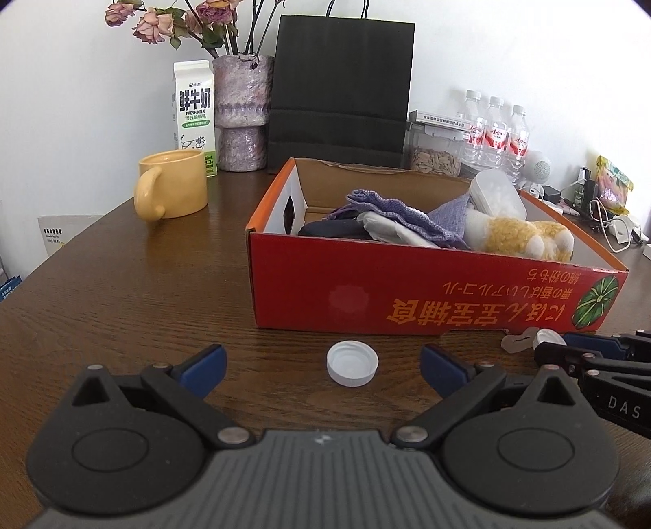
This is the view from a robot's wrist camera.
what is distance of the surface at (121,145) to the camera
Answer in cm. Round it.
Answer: 64
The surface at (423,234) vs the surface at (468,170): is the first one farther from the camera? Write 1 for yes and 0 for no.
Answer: 0
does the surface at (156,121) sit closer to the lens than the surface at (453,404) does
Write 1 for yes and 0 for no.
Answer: 0
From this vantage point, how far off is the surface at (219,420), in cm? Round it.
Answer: 6
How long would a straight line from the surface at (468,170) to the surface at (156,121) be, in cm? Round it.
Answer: 73
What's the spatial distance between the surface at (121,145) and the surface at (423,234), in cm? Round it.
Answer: 82
